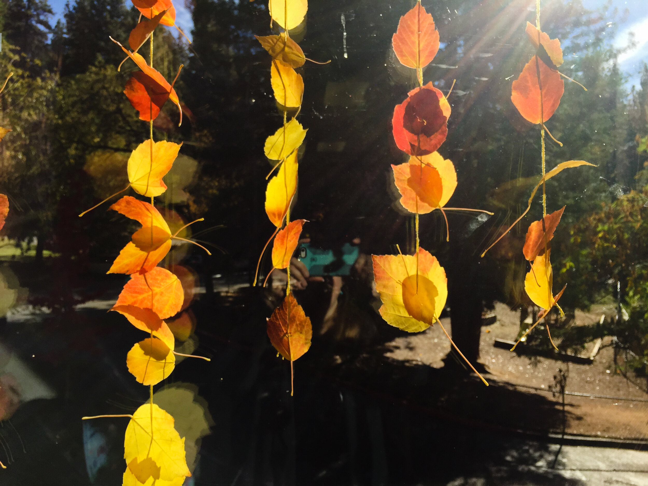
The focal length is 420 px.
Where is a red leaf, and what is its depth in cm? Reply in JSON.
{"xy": [416, 38], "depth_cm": 32.5}
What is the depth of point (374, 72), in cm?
47.0
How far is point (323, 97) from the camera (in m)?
0.471
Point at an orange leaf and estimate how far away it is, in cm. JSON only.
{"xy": [413, 295], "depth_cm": 33.6}
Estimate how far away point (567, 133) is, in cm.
49.0
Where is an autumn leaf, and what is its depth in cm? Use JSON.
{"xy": [536, 188], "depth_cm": 32.1}
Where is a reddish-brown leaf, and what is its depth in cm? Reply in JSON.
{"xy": [421, 121], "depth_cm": 31.4}
